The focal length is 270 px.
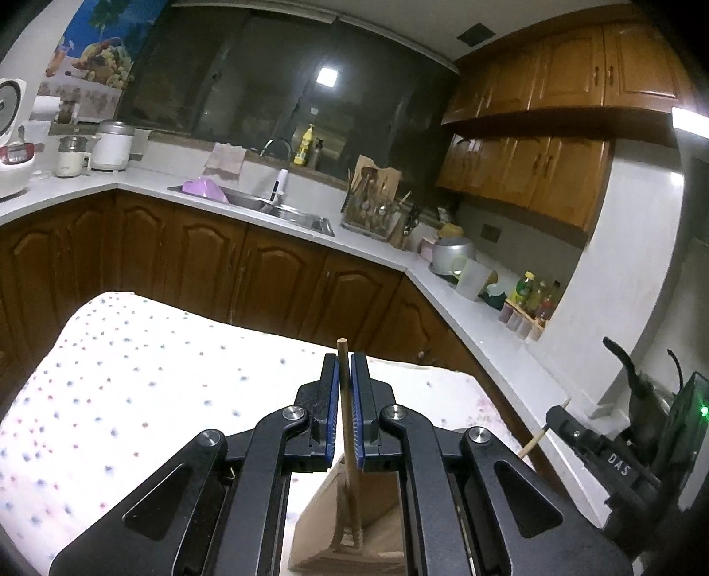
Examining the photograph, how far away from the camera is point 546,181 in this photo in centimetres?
78.2

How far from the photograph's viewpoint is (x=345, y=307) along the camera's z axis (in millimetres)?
1263

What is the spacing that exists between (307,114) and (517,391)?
178.8 cm

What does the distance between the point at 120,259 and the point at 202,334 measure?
1.06 m

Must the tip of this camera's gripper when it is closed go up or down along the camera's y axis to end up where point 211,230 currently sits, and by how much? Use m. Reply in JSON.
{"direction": "up", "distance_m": 0.288}

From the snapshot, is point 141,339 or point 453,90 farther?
point 453,90

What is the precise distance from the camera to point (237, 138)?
1.47 meters

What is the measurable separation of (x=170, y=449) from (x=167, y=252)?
107.2cm

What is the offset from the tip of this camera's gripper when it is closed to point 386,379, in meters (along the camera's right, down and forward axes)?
(0.080, 0.124, 0.338)

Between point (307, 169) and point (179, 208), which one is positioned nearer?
point (179, 208)

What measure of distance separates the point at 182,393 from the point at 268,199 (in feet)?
4.55

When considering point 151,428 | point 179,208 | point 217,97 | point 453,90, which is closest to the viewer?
point 151,428

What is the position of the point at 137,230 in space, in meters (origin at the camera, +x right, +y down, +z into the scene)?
(-0.928, -0.275, 0.968)

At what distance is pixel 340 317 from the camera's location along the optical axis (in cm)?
128.0

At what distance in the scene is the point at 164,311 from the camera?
0.40 m

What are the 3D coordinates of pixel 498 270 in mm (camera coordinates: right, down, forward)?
(859, -114, 1319)

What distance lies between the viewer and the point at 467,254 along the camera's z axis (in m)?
1.21

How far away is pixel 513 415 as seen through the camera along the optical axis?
474 millimetres

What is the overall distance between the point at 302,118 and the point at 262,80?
1.328ft

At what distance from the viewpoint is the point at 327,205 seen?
5.141ft

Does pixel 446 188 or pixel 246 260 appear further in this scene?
pixel 446 188

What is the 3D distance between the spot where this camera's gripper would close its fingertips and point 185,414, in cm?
25.3

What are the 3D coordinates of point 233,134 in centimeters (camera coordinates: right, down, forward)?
(-69.7, -101.3, 145.6)

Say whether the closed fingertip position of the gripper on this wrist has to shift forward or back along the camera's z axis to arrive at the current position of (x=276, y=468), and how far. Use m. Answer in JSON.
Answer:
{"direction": "back", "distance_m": 0.078}

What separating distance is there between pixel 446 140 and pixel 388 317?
1354 mm

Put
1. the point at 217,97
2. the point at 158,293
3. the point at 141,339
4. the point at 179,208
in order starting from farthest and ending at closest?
the point at 217,97 → the point at 158,293 → the point at 179,208 → the point at 141,339

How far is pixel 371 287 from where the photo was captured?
1.24 metres
